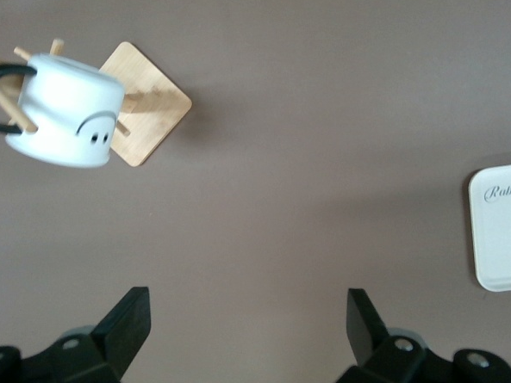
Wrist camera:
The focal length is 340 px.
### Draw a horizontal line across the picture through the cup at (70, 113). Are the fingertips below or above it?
below

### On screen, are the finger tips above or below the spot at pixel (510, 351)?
above

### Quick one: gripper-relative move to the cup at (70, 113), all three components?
left by 0.177 m, up by 0.112 m and forward by 0.155 m

